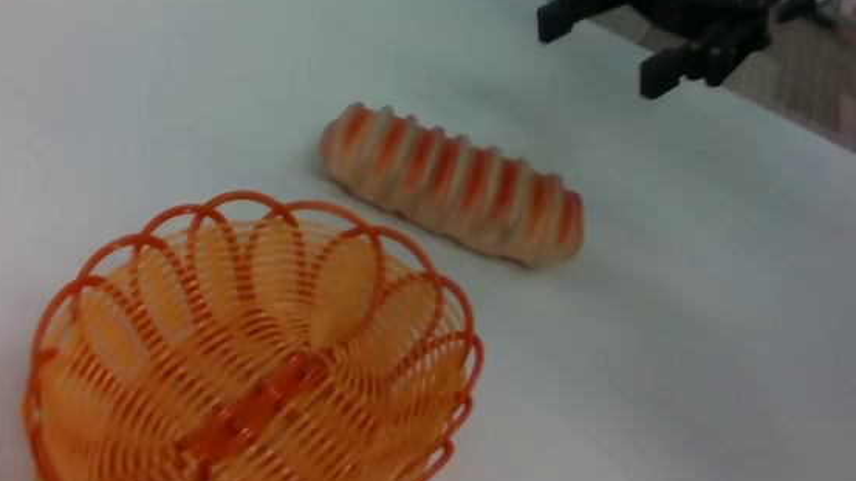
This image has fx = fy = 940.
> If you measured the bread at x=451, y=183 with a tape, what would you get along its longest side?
5.6 inches
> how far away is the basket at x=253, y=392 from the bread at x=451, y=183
6.5 inches
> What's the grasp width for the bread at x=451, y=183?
2.0 inches
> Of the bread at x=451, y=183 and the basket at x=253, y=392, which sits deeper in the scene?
The bread
